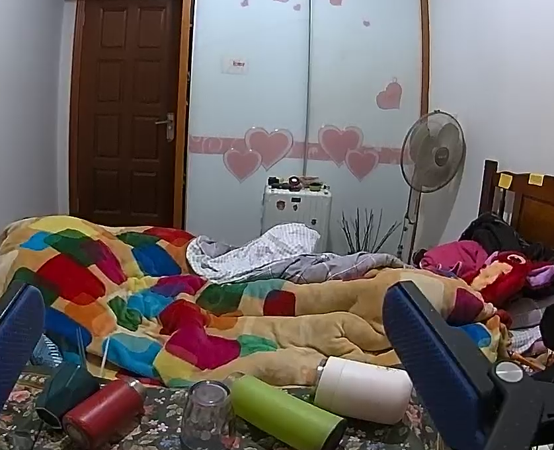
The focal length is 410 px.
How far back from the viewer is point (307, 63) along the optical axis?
7.528 ft

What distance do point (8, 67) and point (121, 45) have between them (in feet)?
3.33

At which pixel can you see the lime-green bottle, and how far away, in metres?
(289,413), 0.491 metres

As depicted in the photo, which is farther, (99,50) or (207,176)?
(99,50)

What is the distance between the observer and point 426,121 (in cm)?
194.8

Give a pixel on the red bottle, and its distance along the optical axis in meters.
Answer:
(102,410), 0.456 meters

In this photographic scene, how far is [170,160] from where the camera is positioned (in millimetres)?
2901

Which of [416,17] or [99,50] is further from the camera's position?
[99,50]

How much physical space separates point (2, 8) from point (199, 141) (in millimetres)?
1409

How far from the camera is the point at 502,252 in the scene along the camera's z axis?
1.24 metres

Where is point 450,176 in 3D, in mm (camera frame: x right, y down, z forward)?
(950, -236, 2061)

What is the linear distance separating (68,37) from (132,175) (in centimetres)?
120.4

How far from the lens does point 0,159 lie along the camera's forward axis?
1874mm

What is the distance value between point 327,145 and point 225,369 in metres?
1.87

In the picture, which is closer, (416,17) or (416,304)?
(416,304)

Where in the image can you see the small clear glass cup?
[207,419]

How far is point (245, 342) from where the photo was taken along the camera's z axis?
0.91 metres

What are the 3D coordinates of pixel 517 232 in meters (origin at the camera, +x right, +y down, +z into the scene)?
(1.047, 0.069, 1.540)

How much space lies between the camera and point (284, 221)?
2.15 metres

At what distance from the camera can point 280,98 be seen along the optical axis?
233.0 centimetres
